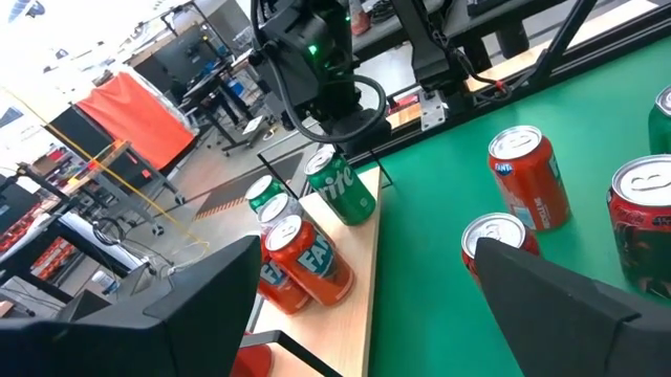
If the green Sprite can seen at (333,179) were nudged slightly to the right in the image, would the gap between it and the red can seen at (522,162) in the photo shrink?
yes
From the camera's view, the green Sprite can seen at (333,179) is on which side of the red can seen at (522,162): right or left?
left
